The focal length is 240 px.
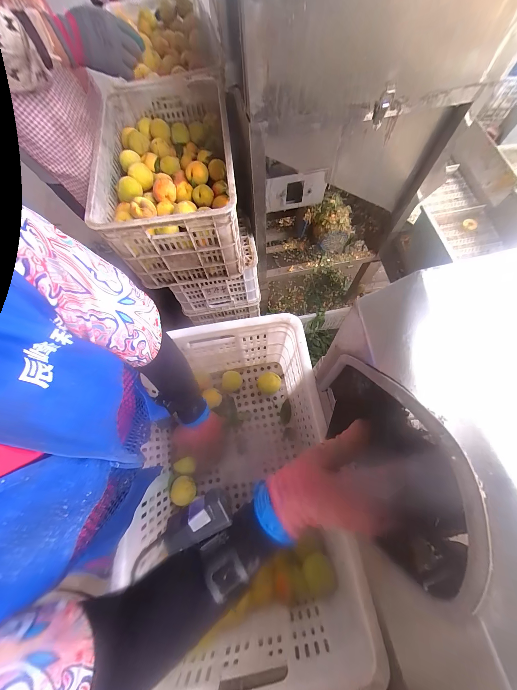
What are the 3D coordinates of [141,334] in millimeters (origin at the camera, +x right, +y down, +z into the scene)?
(-140, -12, 294)

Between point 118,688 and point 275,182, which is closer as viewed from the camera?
point 118,688

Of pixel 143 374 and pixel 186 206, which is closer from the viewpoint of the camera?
pixel 143 374

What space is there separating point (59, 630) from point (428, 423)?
0.315 metres

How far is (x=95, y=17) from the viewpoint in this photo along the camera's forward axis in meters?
0.476

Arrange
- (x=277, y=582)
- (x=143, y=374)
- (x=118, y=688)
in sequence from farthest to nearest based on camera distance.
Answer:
(x=277, y=582)
(x=143, y=374)
(x=118, y=688)

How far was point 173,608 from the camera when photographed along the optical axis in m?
0.249

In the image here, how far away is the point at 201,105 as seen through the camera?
73.0 cm

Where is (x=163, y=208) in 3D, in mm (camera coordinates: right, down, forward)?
(-253, -365, 654)

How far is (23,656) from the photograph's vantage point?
16.8 centimetres

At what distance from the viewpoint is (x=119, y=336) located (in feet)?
0.876

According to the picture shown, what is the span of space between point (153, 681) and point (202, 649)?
262 mm

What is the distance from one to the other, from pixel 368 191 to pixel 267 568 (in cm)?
113.6

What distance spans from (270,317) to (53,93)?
72.1 centimetres

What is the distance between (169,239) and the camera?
63.6 cm

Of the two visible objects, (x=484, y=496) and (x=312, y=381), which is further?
(x=312, y=381)

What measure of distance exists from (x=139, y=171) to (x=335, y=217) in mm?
709

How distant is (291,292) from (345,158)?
0.867 metres

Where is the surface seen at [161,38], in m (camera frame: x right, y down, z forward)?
(-0.338, -1.067, 0.852)

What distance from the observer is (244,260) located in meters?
0.825

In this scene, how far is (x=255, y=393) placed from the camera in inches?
26.63

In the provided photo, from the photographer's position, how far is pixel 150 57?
0.766 meters

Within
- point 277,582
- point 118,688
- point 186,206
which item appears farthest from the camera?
point 186,206
